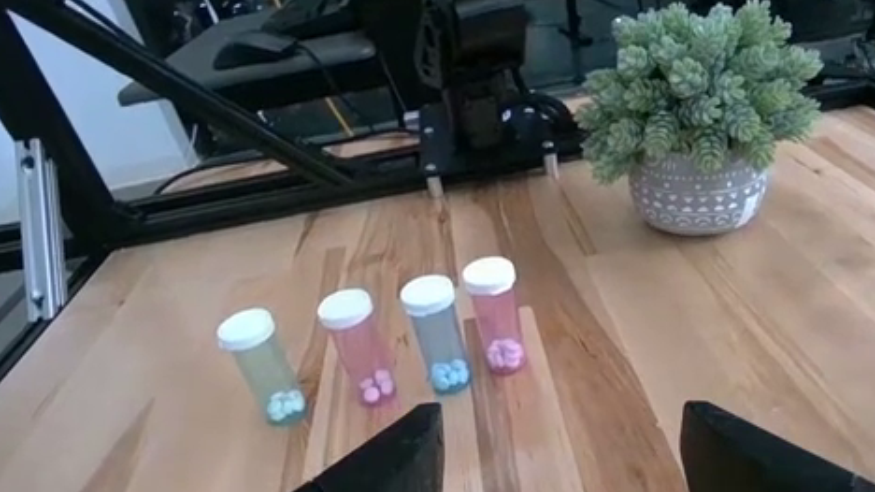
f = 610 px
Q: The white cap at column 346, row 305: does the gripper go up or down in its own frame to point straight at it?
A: down
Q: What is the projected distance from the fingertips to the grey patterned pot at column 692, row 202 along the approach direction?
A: 29.9 cm
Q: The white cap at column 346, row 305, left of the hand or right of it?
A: left
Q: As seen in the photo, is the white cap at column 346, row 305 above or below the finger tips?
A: above
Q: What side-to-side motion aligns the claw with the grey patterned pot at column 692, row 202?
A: right by 10.3 cm
